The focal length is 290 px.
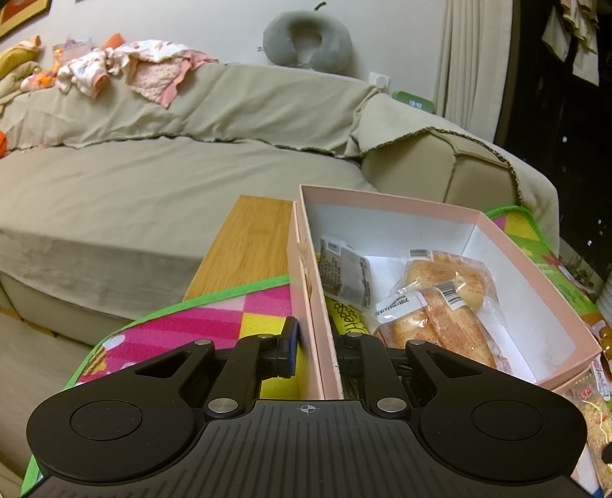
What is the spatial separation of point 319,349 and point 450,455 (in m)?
0.069

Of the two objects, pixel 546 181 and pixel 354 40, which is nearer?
pixel 546 181

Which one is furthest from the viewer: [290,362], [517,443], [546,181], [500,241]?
[546,181]

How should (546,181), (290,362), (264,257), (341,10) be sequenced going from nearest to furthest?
(290,362), (264,257), (546,181), (341,10)

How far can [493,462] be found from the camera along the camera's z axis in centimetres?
3.5

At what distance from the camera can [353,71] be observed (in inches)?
38.11

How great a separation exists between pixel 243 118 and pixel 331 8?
0.597 metres

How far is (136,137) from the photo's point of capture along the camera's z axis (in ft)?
2.684

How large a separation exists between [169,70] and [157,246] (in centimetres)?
72.3

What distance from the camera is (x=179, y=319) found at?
18.5 centimetres

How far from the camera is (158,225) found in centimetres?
43.2

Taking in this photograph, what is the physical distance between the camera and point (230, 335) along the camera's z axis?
7.00 inches

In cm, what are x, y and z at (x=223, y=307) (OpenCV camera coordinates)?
(-6.0, 3.9, 20.4)

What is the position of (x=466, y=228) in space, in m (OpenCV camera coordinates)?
(0.160, -0.026, 0.254)

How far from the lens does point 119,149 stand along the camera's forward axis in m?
0.698

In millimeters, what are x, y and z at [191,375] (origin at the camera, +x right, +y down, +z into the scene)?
(-32, 34, 71)

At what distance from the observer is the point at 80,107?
0.755 m

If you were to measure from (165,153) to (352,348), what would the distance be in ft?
2.477

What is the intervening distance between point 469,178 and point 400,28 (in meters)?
0.944

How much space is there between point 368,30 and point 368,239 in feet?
3.548

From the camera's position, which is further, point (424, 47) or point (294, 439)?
point (424, 47)

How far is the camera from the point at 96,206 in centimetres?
44.3
